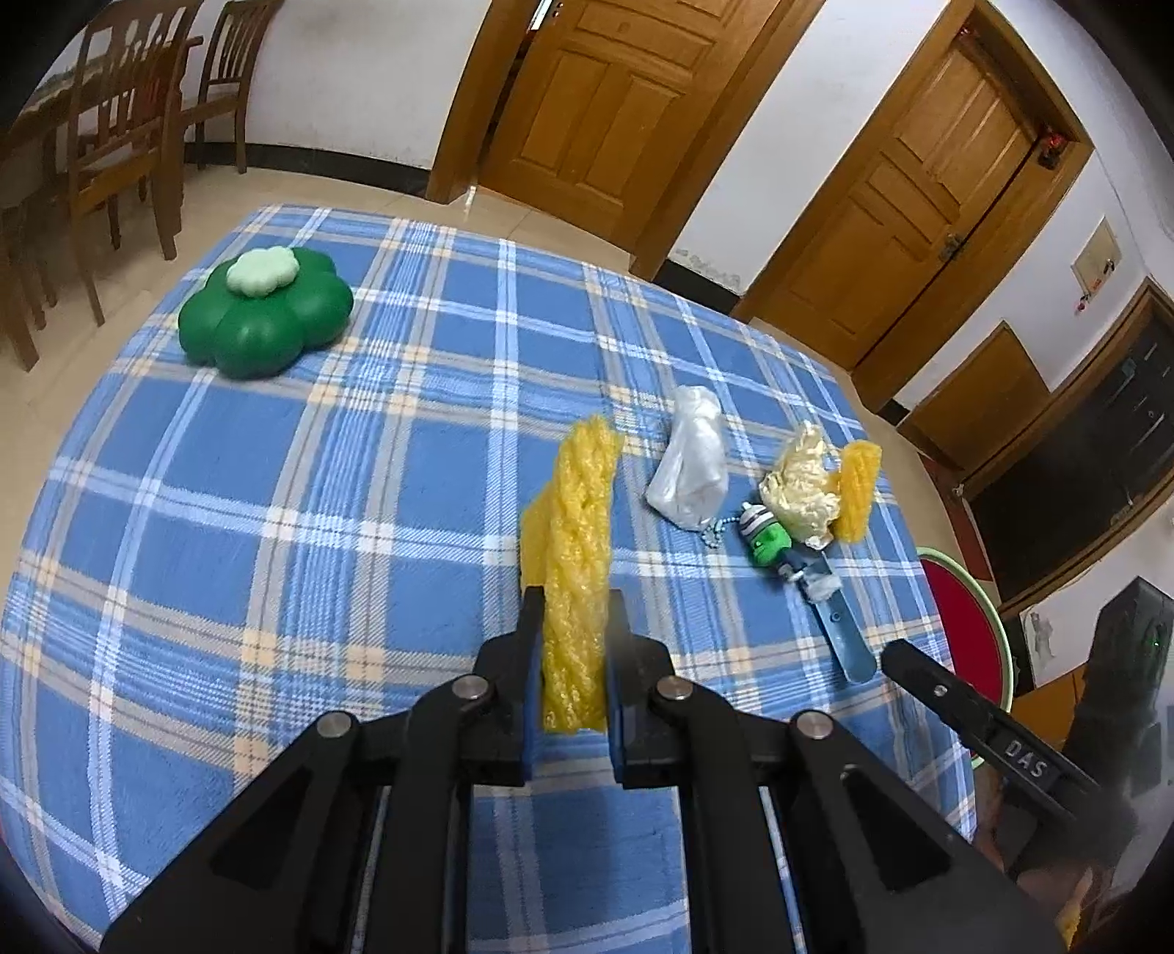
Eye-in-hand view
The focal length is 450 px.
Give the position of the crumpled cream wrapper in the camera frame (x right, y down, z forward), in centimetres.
(11.5, 0.0, 21.7)
